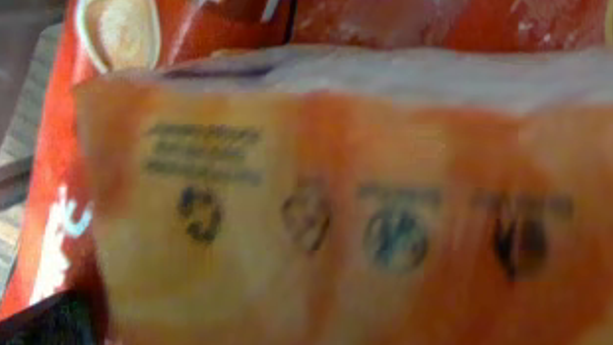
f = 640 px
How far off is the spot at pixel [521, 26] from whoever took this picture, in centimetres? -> Close to 7.9 centimetres.
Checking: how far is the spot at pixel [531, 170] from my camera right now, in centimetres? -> Depth: 5.8 centimetres.
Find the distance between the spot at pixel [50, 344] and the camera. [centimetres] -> Somewhere near 9.7 centimetres.
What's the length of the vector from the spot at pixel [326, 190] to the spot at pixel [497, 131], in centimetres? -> About 1.7 centimetres, straight-line.
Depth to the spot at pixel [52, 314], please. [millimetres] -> Depth: 96 millimetres.
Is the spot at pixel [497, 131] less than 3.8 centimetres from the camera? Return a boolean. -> False
